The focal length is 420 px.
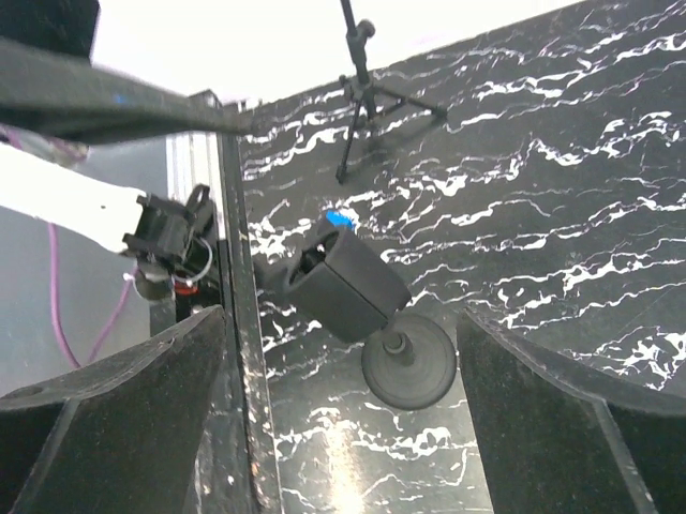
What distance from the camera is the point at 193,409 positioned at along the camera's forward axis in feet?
0.393

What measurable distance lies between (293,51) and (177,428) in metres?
0.677

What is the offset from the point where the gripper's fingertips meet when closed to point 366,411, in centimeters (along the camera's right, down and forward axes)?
(2.8, 15.5, 33.9)

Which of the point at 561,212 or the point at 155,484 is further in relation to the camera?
the point at 561,212

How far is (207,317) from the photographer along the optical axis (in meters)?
0.134

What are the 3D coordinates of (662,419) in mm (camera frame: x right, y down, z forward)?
(42, 21, 54)

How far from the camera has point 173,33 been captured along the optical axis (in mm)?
606

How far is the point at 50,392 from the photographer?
0.073 m

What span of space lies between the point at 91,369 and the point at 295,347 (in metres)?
0.452

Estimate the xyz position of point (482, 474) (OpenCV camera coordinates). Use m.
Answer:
(0.148, 0.226, 0.441)

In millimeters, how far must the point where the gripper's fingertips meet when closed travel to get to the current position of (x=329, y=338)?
386

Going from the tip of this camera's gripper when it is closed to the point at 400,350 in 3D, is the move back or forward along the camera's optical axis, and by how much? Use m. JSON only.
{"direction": "forward", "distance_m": 0.351}

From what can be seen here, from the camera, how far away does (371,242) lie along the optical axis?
0.559 m

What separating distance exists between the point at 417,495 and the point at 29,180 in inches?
20.00

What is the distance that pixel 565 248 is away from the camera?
50.1 cm

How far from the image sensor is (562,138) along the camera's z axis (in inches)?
21.62

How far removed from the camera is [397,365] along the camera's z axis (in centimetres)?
49.8

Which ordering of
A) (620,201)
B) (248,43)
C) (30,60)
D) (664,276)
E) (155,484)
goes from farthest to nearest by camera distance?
(248,43) → (620,201) → (664,276) → (30,60) → (155,484)

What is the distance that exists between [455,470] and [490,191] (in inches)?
13.35

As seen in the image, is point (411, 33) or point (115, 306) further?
point (411, 33)

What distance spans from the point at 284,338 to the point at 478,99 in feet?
1.412

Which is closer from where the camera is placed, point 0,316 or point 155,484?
point 155,484

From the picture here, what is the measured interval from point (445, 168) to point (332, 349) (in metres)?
0.284

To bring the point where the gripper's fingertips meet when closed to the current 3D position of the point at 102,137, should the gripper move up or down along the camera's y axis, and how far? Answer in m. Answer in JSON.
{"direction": "up", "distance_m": 0.069}

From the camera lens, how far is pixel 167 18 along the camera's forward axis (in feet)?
1.919

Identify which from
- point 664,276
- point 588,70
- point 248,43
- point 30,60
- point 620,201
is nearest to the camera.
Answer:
point 30,60

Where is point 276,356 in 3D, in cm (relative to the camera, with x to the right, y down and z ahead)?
(-8.6, 12.1, 53.5)
